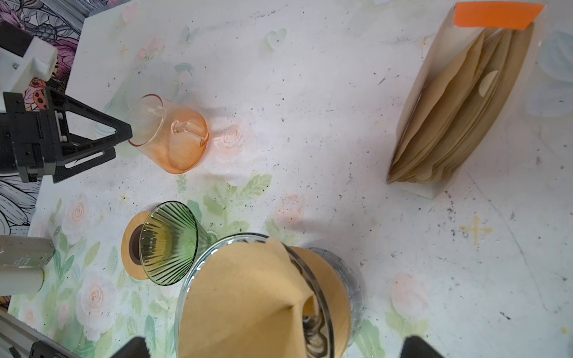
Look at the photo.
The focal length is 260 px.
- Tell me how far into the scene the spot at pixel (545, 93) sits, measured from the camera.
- ~27.4 cm.
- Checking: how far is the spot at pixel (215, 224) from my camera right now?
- ~38.2 cm.
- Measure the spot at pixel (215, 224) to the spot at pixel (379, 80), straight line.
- ~28.9 cm.
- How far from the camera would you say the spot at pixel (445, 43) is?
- ~21.6 cm.
